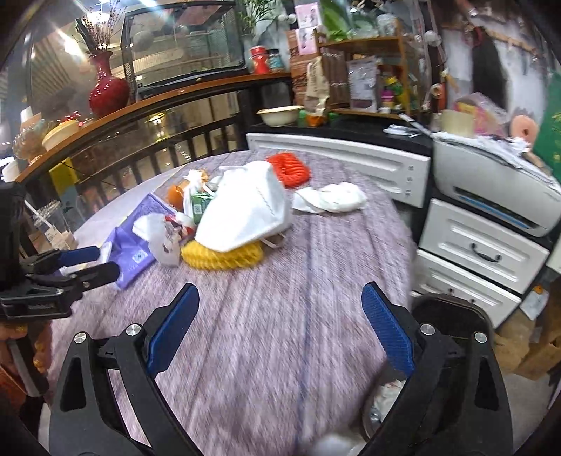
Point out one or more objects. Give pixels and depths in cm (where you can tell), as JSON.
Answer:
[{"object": "dark bin", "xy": [452, 316], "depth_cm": 30.6}, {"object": "mask", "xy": [245, 214], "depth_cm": 22.6}, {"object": "printer", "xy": [498, 189]}, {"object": "crumpled white tissue", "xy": [330, 198], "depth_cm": 30.0}]

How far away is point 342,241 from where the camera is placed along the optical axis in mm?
251

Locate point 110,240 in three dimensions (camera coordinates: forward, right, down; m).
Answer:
(0.244, -0.252, 0.020)

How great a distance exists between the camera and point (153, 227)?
0.23 m

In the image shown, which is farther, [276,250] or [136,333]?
[276,250]

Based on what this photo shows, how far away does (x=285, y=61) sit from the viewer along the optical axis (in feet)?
3.06

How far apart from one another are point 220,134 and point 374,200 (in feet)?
4.74

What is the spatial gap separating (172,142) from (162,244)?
1322 mm

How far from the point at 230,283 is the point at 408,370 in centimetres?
19.5

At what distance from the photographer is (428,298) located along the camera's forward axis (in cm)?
32.8

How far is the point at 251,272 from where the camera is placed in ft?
0.77

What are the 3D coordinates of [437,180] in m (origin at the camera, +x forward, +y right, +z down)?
(0.445, 0.405, -0.122)

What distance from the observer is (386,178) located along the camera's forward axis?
558mm

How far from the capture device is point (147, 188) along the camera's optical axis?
55.1 cm

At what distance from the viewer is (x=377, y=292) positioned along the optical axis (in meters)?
0.10

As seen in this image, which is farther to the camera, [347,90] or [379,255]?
[347,90]

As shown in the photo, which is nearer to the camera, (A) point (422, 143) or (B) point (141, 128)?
(A) point (422, 143)

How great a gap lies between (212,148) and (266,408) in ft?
5.30
